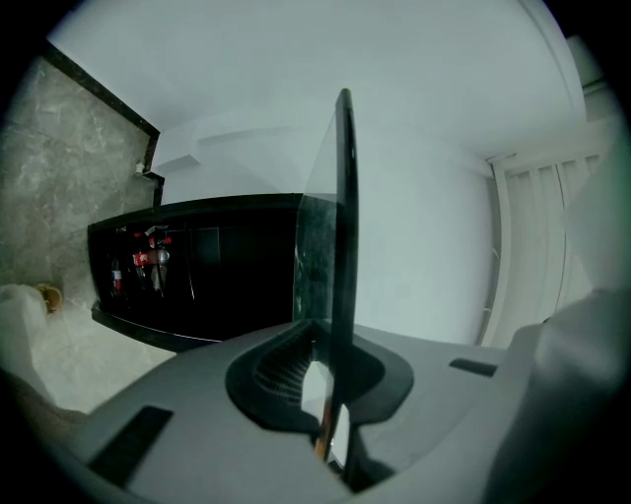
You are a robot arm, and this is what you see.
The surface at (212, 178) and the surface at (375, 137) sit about 889 mm from each other.
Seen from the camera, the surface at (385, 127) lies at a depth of 658 mm.
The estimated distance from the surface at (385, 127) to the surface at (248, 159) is 768 mm.
